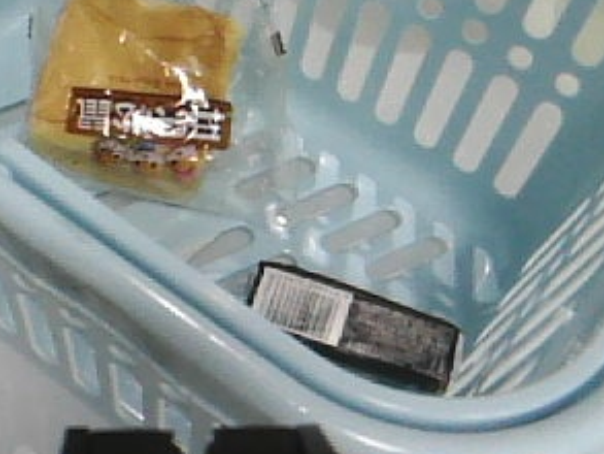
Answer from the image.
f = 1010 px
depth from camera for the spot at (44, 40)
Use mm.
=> From the lens, the spot at (44, 40) is about 424 mm away.
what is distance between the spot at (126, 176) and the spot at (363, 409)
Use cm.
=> Taking depth into account, the spot at (126, 176) and the spot at (363, 409) are 22.6 cm apart.
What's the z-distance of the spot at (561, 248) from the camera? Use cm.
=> The spot at (561, 248) appears at a camera distance of 34.3 cm.
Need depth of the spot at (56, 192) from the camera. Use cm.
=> The z-distance from the camera to the spot at (56, 192) is 21.2 cm.
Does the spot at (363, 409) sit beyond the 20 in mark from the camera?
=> No
